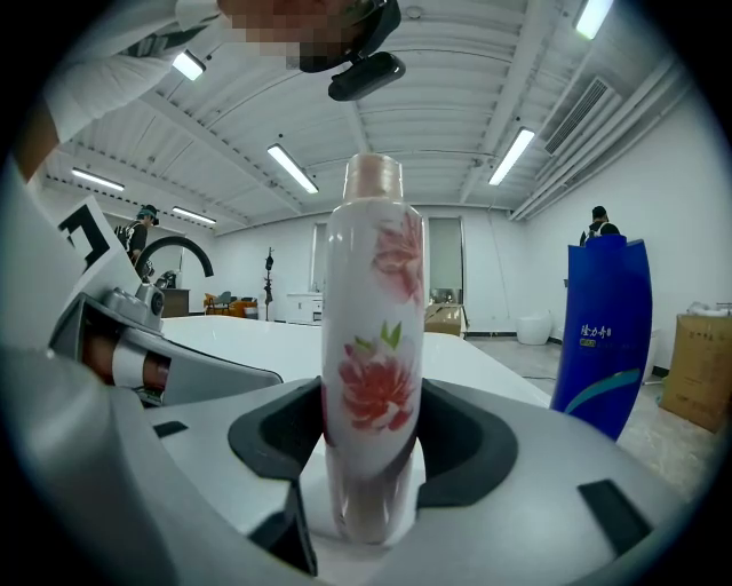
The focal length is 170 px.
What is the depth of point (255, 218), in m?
4.07
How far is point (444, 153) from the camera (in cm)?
208.9
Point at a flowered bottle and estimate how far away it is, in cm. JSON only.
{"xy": [370, 342], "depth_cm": 8.1}
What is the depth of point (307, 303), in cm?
338.1
